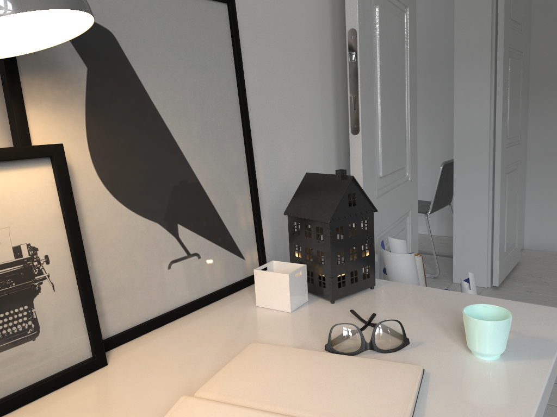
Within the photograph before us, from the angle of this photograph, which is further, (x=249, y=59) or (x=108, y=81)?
(x=249, y=59)

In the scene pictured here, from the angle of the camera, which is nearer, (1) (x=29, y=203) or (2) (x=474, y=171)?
(1) (x=29, y=203)

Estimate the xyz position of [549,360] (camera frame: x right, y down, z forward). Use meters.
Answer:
(0.37, 0.21, 0.66)

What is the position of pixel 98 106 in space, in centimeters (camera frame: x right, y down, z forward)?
(-29, -16, 77)

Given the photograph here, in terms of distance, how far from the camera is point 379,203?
4.73 ft

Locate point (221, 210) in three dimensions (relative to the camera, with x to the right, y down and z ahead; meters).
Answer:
(-0.12, 0.01, 0.99)

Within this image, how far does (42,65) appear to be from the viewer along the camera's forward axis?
70cm

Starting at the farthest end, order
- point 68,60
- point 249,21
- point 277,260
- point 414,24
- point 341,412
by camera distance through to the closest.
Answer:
point 414,24 → point 277,260 → point 249,21 → point 68,60 → point 341,412

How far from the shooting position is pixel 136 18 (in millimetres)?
827

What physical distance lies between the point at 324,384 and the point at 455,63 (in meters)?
2.81

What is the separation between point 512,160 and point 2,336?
10.4 feet

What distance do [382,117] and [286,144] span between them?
347 millimetres

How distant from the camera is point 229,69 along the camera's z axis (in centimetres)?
101

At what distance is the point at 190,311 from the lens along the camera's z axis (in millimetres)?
905

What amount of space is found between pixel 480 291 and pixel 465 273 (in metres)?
0.16

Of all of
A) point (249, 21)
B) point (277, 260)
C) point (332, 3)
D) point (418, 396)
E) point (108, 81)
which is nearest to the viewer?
point (418, 396)

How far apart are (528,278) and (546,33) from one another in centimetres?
185

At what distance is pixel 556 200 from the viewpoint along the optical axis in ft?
12.4

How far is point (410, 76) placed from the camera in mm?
1726

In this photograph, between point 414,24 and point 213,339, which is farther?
point 414,24

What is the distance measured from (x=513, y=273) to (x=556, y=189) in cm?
92

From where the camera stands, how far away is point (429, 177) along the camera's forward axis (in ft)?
14.6

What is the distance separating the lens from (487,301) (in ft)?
2.89
